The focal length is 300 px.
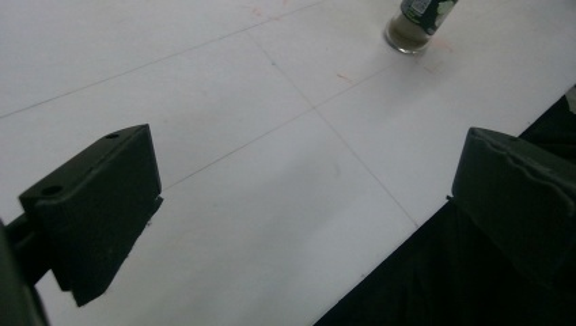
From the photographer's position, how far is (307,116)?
21.1cm

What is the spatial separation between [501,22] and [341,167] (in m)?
0.263

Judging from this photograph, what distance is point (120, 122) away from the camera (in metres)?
0.185

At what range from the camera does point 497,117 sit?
0.791ft

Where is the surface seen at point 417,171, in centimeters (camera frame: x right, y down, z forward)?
(9.0, 0.6, 20.4)

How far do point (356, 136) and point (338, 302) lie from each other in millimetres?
109

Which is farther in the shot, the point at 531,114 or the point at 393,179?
the point at 531,114

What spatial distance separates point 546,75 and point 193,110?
322mm

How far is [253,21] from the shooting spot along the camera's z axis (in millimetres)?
248

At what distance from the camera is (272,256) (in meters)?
0.164

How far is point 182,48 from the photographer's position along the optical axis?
222 millimetres

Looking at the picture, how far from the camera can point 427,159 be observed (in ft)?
0.690

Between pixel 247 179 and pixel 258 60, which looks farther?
pixel 258 60

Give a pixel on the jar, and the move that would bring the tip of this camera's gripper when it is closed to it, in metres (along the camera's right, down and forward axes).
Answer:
[416,22], offset (0.098, -0.108, 0.126)

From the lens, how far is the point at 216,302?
0.149 m

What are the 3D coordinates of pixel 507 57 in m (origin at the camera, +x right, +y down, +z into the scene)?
(0.210, -0.101, 0.280)

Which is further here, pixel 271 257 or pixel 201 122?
pixel 201 122

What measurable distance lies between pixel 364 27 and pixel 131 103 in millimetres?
205
